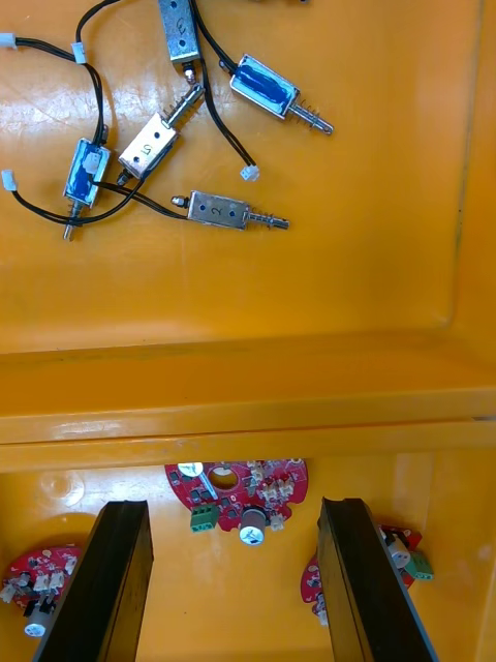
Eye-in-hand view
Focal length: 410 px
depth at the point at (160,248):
8.8 inches
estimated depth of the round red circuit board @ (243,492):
10.3 inches
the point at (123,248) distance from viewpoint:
8.8 inches
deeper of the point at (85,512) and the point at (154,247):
the point at (85,512)
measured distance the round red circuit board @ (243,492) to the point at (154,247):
6.5 inches
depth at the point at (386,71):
7.8 inches
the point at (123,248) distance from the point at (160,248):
0.8 inches
